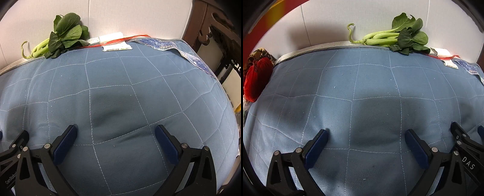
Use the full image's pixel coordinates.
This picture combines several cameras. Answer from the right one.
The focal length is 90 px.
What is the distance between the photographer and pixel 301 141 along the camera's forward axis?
90 millimetres

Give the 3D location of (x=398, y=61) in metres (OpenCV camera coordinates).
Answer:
(0.066, -0.086, 0.167)

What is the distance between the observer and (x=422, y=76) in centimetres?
14.1

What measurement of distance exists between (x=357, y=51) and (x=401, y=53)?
0.10m

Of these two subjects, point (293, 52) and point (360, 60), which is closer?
point (360, 60)

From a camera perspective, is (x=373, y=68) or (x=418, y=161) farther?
(x=373, y=68)

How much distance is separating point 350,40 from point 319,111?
210mm

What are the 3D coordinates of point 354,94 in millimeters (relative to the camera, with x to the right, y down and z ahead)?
(-16, -12, 125)

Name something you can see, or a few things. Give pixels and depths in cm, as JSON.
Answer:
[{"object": "leafy greens", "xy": [395, 37], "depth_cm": 18.1}, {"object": "blue quilted mattress", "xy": [371, 84], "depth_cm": 13.4}]

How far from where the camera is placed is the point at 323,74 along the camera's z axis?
14.9 centimetres

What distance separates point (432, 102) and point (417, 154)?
83 millimetres

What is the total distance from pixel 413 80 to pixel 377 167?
0.451 feet

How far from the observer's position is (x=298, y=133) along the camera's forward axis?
0.10 m

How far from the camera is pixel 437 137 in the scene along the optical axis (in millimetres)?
84

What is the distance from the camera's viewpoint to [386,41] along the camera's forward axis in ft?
0.62

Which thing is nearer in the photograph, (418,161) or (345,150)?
(418,161)

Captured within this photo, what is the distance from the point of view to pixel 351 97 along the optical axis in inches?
4.84

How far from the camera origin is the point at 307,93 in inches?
5.05
